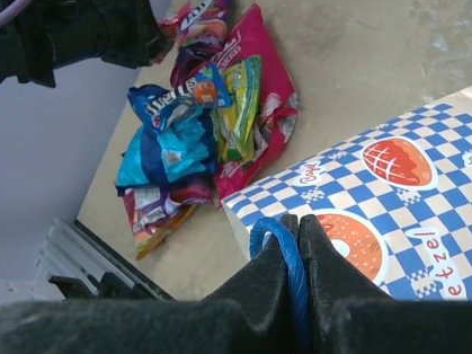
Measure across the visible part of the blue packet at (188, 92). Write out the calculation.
Actual span ~ 12.4 cm
Edges: (136, 113), (222, 80)
Apparent span = sqrt((222 - 136)**2 + (113 - 80)**2) = 92 px
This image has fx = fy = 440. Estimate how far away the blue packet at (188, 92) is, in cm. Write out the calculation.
Distance = focal length * actual span / apparent span = 440 * 12.4 / 92 = 59.3 cm
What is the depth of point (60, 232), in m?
0.829
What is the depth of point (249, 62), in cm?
56.0
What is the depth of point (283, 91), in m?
0.590
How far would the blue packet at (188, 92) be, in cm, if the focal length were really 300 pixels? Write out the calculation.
Distance = focal length * actual span / apparent span = 300 * 12.4 / 92 = 40.4 cm
